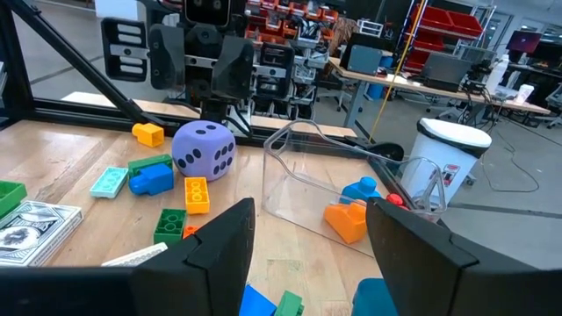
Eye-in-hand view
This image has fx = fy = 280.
Suppose a robot drags the blue brick at x=153, y=181 a little to the left. Relative to the image, is that toward the centre or away from the centre?
away from the centre

If someone slid the orange brick at x=198, y=202 farther out on the gripper's same side, would it move left or right as seen by the camera?
left

From the camera's perspective, should a hand pushing the orange brick at x=198, y=202 sideways toward the gripper start on its left or right side?
left

